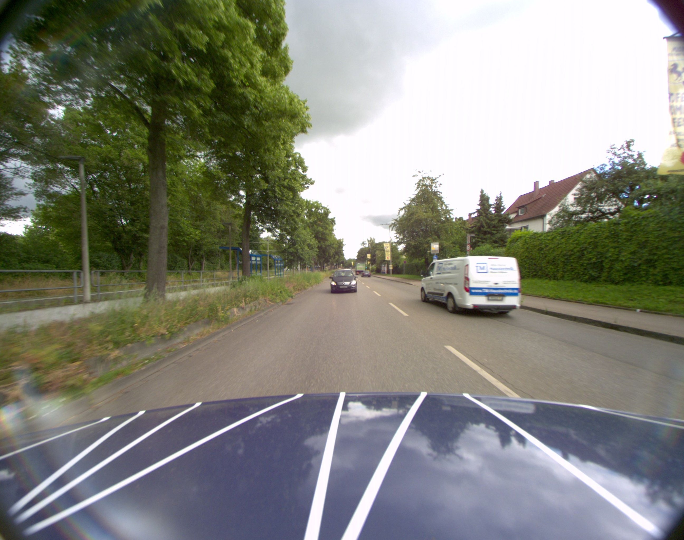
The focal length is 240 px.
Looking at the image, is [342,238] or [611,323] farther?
[342,238]

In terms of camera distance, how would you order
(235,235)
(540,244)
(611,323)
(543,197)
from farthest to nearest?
1. (235,235)
2. (543,197)
3. (540,244)
4. (611,323)

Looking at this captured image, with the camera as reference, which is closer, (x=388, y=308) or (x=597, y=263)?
(x=388, y=308)

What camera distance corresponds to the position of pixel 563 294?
1102 centimetres

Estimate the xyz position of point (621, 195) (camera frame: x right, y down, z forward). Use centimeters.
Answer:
(1526, -423, 1318)

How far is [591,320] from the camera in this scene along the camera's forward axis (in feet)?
23.5

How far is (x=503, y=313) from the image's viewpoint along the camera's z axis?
6414 millimetres

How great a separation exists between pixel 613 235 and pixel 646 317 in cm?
479

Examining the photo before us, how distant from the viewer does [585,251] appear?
11.6 m

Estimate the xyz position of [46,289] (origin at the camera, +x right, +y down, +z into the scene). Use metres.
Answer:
(-18.19, 1.01, 14.74)

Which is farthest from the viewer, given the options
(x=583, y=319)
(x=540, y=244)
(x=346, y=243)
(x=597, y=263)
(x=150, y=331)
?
(x=346, y=243)

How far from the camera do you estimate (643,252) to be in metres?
9.31

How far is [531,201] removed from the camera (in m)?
31.0

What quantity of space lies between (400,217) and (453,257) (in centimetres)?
962

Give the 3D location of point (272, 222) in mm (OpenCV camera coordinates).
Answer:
(-4261, -3029, 14523)

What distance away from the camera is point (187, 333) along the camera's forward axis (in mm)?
5355

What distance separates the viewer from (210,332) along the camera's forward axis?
604 cm

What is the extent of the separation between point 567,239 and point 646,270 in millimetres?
3749

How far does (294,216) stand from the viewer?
15508 mm

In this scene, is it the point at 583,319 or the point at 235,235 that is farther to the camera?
the point at 235,235

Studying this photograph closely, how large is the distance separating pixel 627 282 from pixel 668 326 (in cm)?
473

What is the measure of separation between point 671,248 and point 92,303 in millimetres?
19432

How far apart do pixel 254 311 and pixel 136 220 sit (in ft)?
65.3
